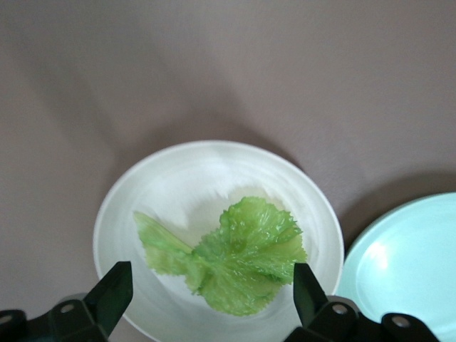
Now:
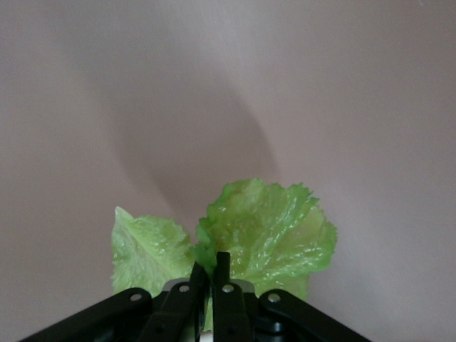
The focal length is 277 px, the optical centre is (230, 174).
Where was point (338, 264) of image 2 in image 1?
[335, 53]
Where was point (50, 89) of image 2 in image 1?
out of view
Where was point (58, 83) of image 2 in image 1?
out of view
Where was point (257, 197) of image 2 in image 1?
moved
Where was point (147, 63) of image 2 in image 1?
out of view
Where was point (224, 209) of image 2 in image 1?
moved
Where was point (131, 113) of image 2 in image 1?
out of view
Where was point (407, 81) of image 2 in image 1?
out of view
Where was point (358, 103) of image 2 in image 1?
out of view
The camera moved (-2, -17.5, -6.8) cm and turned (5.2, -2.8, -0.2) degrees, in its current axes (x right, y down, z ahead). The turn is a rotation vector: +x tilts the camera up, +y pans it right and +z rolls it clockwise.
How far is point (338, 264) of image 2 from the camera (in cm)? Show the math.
Same point in image 1: (335, 53)
Lens distortion: small
Corrected for the turn = (335, 53) rotated by (-5.2, 2.8, 0.2) degrees = (347, 80)
Shift in y = 80 - 264 = -184 px
Pixels from centre = 80 - 174 = -94 px
Depth = (focal length * move down - pixels from centre * move ahead) / shift = (277 * (-17.5) - (-94) * (-6.8)) / (-184) = (-4847.5 - 639.2) / (-184) = -5486.7 / (-184) = 29.8 cm
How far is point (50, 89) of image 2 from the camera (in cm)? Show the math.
Same point in image 1: out of view, so can't triangulate
Depth by eye ≈ 28.5 cm
